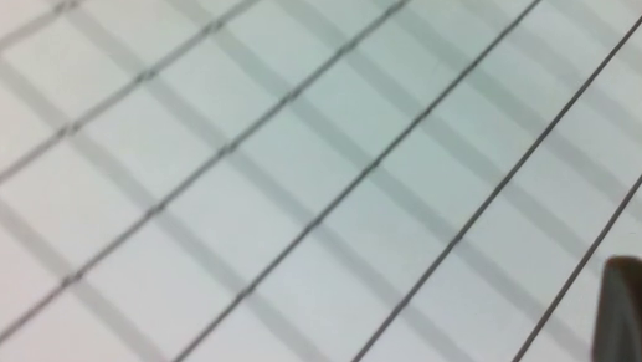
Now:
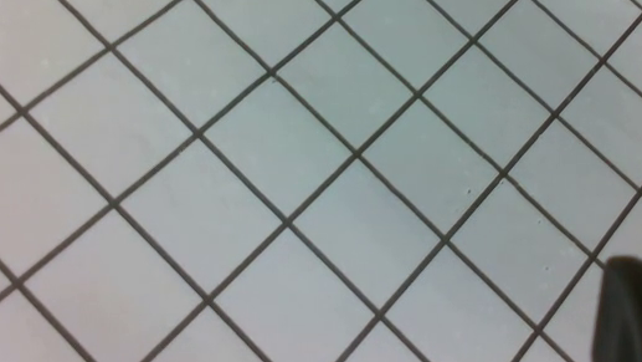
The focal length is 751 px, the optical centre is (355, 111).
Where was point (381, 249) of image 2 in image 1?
[343, 315]
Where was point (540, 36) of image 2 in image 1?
[492, 105]
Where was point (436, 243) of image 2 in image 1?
[397, 307]
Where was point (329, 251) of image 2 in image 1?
[290, 320]
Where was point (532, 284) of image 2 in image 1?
[494, 345]
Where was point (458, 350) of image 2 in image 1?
out of view
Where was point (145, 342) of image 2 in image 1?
out of view
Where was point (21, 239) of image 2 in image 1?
out of view
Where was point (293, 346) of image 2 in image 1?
out of view
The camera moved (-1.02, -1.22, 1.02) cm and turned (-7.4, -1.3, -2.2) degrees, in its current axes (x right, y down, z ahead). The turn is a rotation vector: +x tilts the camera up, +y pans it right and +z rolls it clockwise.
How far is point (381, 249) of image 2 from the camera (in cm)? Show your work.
Match in image 1: (343, 315)
Lens distortion: small
Without the rotation = (343, 315) rotated by (7.4, 1.3, 2.2) degrees = (354, 214)
Parallax in y = 214 - 249 = -35 px
Pixels from centre = 214 - 111 = 103 px
Depth = (focal length × move down - pixels from centre × move ahead) / parallax = (751 × (-1.22) - 103 × 1.02) / (-35) = (-916.22 - 105.06) / (-35) = -1021.28 / (-35) = 29.2 cm
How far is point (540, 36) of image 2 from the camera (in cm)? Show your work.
Match in image 1: (492, 105)
Lens distortion: small
Without the rotation = (492, 105) rotated by (7.4, 1.3, 2.2) degrees = (513, 13)
Parallax in x = 513 - 540 = -27 px
Pixels from centre = 513 - 355 = 158 px
Depth = (focal length × move right - pixels from centre × move ahead) / parallax = (751 × (-1.02) - 158 × 1.02) / (-27) = (-766.02 - 161.16) / (-27) = -927.18 / (-27) = 34.3 cm
